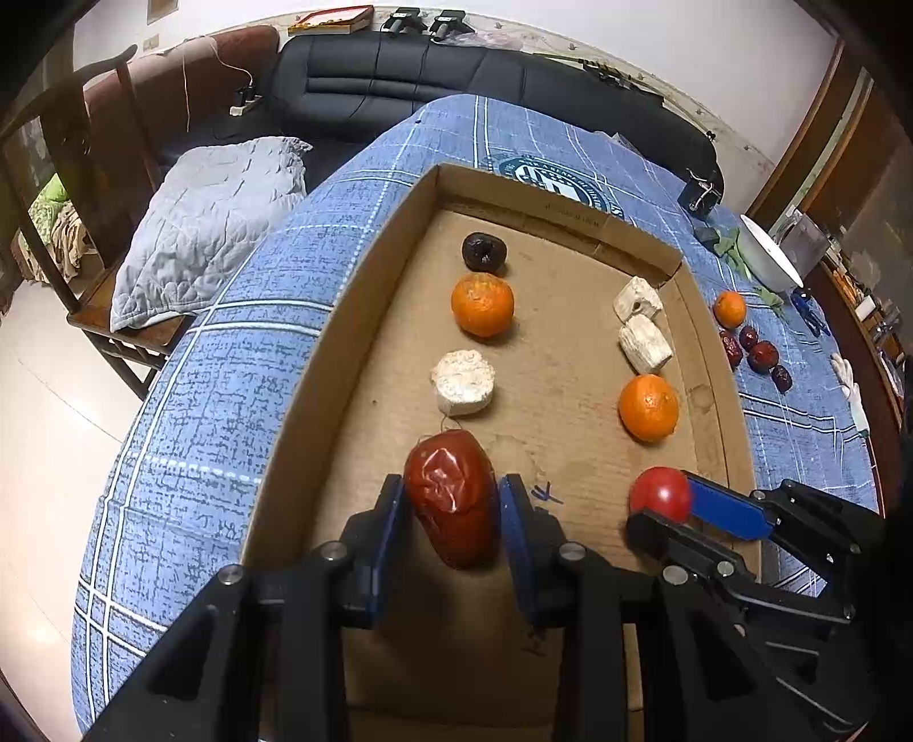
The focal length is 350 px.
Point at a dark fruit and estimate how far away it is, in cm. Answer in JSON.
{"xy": [483, 251], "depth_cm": 18.2}
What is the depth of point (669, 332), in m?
0.215
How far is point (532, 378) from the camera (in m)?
0.162
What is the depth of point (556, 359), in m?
0.171
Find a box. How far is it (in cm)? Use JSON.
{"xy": [455, 655], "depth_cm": 9.8}
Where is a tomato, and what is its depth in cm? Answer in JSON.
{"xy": [661, 490], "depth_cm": 12.0}
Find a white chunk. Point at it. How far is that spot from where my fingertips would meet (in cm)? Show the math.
Where the fingertips would meet: at (449, 485), depth ≈ 13.1 cm
White chunk: at (461, 377), depth ≈ 13.5 cm
Forward = object depth - fingertip depth = 13.5 - 13.1 = 0.4 cm
Right of the fingertips ≈ 0.4 cm
Down from the fingertips ≈ -4.1 cm
Total distance = √(forward² + right² + down²) = √(0.4² + 0.4² + (-4.1)²) = 4.1 cm
